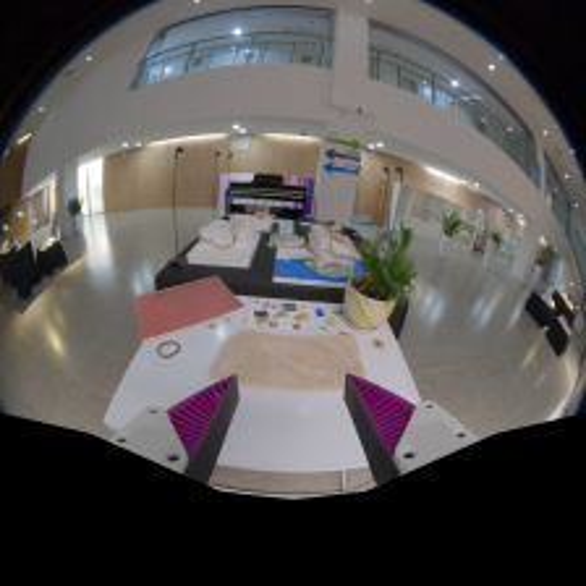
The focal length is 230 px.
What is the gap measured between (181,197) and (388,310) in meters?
6.091

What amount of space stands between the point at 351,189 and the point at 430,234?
371.1 centimetres

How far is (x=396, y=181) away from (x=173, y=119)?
549.7cm

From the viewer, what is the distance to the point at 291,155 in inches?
193.65

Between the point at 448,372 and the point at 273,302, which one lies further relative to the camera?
the point at 448,372

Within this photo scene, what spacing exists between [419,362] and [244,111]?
4.002 meters

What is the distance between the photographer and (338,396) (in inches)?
20.61

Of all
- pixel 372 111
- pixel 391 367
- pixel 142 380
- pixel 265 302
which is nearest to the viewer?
pixel 142 380

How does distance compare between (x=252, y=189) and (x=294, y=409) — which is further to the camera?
(x=252, y=189)

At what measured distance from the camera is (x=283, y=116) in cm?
273.0

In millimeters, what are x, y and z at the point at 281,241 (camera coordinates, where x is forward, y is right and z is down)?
(1408, -76, -313)

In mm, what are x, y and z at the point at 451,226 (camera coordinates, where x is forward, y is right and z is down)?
(4092, 3559, -1485)

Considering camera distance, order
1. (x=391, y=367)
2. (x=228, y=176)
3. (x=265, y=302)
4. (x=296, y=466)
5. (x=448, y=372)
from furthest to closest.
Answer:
(x=228, y=176), (x=448, y=372), (x=265, y=302), (x=391, y=367), (x=296, y=466)

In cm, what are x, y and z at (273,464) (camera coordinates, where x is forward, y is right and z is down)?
(35.5, -4.0, 34.1)

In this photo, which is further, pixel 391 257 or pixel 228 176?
pixel 228 176

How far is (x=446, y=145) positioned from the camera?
2778 mm

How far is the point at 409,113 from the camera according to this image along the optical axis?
2518 mm

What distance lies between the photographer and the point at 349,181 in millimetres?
3388

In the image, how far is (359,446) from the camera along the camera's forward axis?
15.85 inches

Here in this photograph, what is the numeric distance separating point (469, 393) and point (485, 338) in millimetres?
1157

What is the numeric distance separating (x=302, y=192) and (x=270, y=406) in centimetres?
384.6

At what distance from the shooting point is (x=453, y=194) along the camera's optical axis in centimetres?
525.8

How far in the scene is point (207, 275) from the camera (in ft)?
3.308
